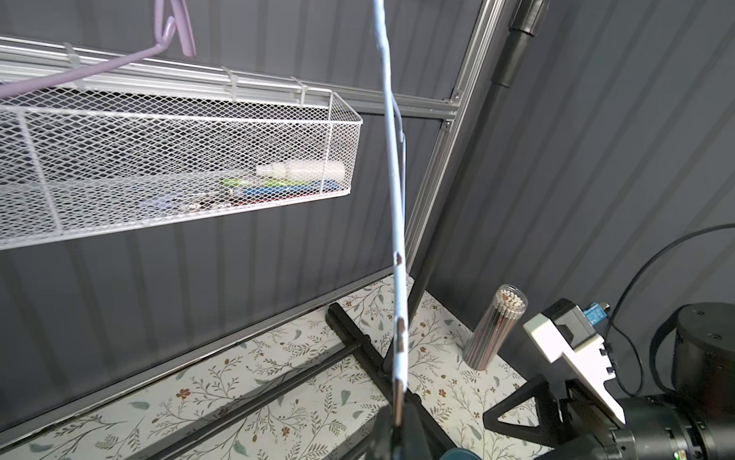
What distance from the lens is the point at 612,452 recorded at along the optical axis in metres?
0.194

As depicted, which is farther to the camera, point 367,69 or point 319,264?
point 319,264

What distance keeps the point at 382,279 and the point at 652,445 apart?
0.698m

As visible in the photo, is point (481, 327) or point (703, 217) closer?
point (703, 217)

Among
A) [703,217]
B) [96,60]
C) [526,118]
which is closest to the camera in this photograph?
[96,60]

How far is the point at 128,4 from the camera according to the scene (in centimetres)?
34.4

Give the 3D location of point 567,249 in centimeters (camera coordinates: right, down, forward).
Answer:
(42.8, 3.9, 62.9)

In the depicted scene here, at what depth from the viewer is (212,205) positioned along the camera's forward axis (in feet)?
1.218

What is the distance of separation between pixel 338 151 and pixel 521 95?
443mm

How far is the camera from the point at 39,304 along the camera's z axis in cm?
42.9

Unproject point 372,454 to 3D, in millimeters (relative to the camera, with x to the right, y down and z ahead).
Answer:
(1, 49, 72)

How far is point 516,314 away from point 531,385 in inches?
12.85

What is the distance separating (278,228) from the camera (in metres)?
0.613

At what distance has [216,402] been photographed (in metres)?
0.540

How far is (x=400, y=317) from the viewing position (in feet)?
0.328

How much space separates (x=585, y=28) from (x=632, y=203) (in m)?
0.310

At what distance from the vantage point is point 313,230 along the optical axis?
677 millimetres

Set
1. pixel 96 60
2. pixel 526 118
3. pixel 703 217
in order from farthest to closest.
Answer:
pixel 526 118 > pixel 703 217 > pixel 96 60

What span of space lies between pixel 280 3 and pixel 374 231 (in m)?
0.510

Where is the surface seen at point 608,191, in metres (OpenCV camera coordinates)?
(0.461, -0.068, 0.559)

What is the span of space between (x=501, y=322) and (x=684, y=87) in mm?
484

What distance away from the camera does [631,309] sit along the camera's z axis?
1.839 ft

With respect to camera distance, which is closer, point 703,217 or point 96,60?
point 96,60
